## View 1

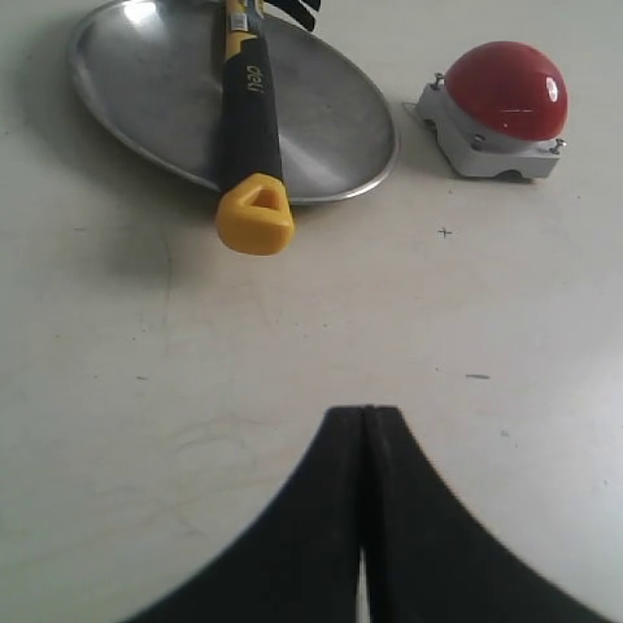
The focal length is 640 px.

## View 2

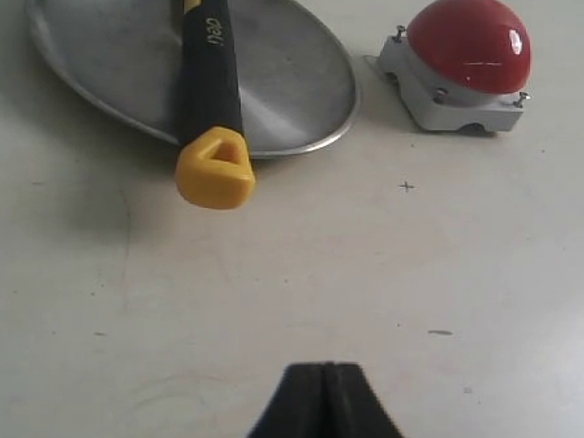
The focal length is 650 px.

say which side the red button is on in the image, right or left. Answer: right
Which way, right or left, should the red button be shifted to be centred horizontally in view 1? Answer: left
